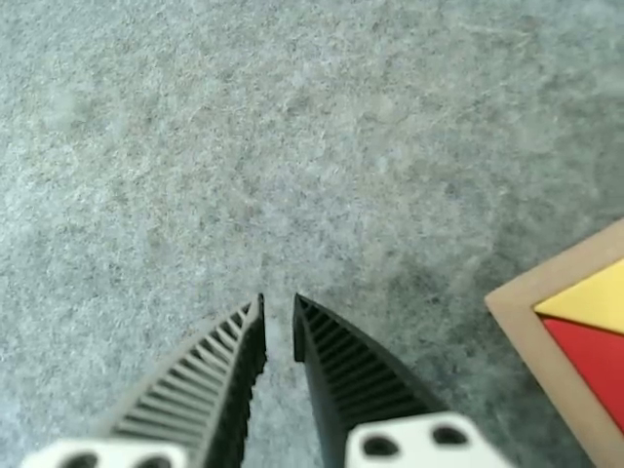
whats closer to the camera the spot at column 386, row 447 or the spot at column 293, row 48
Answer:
the spot at column 386, row 447
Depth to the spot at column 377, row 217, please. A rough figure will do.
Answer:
16cm
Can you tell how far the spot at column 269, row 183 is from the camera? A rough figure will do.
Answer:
17cm
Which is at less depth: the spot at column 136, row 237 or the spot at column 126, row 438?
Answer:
the spot at column 126, row 438
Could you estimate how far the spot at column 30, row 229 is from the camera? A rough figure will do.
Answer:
19cm
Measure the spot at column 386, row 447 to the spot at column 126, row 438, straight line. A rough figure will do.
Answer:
4cm
